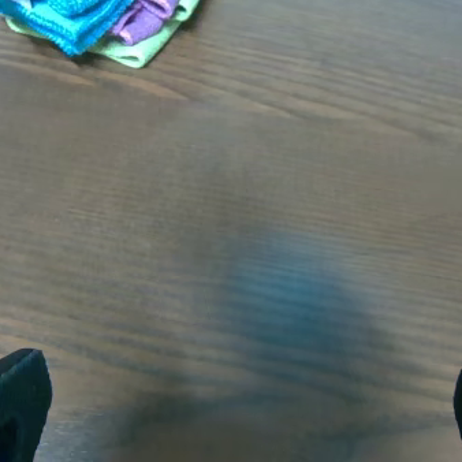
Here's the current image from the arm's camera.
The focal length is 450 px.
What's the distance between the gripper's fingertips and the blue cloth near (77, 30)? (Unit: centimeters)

Close to 24.1 centimeters.

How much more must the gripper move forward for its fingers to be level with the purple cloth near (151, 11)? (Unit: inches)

Approximately 10.0 inches.

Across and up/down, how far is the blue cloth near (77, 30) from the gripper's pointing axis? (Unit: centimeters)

The in-plane displacement from the gripper axis to the blue cloth near (77, 30) amounts to 10.1 centimeters left and 5.6 centimeters up.

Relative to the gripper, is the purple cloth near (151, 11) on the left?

yep

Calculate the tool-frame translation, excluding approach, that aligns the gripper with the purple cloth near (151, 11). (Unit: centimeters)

Move the gripper 6.6 centimeters left and 6.5 centimeters up.

